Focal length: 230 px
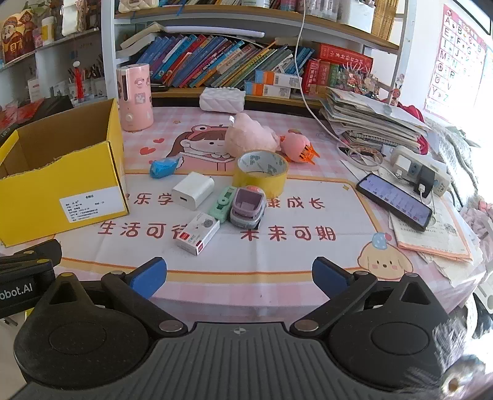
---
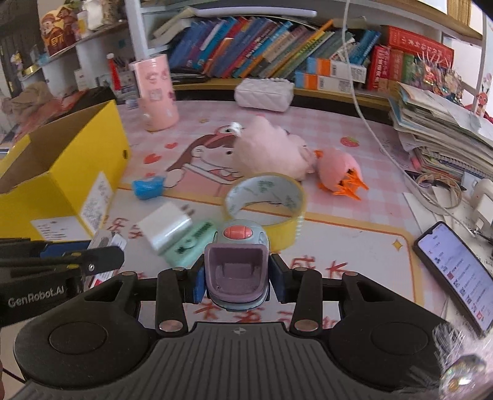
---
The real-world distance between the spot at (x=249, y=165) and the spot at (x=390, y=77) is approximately 53.1 centimetres.
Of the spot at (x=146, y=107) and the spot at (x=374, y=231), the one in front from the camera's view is the spot at (x=374, y=231).
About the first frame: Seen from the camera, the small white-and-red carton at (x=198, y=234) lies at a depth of 27.3 centimetres.
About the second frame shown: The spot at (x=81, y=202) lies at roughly 22.9 centimetres from the camera.
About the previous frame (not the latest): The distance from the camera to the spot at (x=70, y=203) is 24.5 centimetres.
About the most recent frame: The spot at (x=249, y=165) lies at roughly 28.3 centimetres from the camera.
